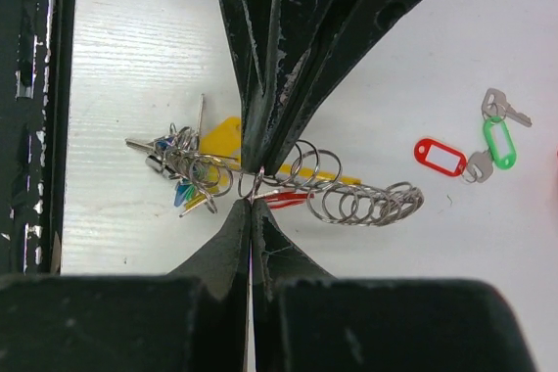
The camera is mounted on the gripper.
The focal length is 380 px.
[request] To get the key near (x=494, y=106) centred in the shot as soon as possible, should the camera turn left or right?
[a] right
[b] left
[reply] a
[request] Which half of the photo would you search to find the green tag near (x=494, y=128), right or left?
[a] left
[b] right
[reply] b
[request] If the camera swivels sideways, in which direction, left or right, does the green tag near (x=494, y=128) get centred before it is lost?
[a] right
[b] left
[reply] a
